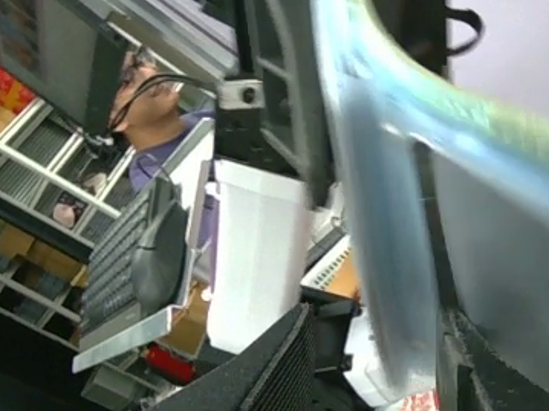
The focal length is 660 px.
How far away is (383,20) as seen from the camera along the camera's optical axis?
0.171m

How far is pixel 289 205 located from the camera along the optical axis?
37.3 cm

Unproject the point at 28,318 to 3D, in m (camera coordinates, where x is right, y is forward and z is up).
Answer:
(-1.523, 4.524, -0.730)

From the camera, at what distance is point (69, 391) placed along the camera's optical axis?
435.5 centimetres

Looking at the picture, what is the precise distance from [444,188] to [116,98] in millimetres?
619

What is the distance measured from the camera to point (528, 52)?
0.623m

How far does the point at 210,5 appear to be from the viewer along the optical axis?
305 mm

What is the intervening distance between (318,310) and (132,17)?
1.237 ft

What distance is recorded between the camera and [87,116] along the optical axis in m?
0.785

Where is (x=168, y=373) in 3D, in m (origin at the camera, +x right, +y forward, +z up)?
(-0.664, 4.487, -1.112)

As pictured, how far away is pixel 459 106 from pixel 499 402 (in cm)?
4.8

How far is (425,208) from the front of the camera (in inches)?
5.04

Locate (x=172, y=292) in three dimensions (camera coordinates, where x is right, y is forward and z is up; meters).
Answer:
(-0.081, 0.570, -0.073)

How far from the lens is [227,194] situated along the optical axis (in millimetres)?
379

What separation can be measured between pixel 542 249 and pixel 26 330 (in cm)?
473.6

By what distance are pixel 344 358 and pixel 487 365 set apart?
0.378 metres

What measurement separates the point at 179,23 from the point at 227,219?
1.215 feet

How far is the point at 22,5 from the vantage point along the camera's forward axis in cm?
61.8
